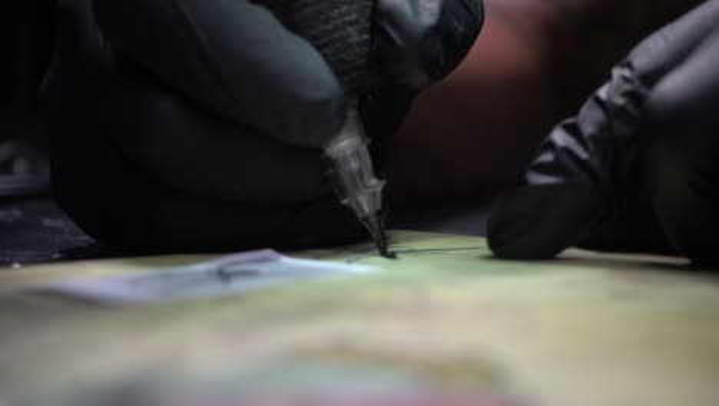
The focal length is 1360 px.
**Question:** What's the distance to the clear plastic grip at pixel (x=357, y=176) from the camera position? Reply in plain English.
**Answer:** Looks like 27.7 cm.

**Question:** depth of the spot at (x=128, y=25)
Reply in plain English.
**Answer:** Its depth is about 26.6 cm.

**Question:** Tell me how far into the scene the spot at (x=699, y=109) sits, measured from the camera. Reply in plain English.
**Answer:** The spot at (x=699, y=109) sits about 23.8 cm away.

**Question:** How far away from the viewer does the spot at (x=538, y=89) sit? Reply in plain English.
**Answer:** 33.2 cm from the camera.

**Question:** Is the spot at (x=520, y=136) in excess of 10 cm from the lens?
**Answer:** yes

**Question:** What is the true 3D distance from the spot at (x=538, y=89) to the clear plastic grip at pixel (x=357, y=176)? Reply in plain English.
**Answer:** It comes to 7.4 cm.

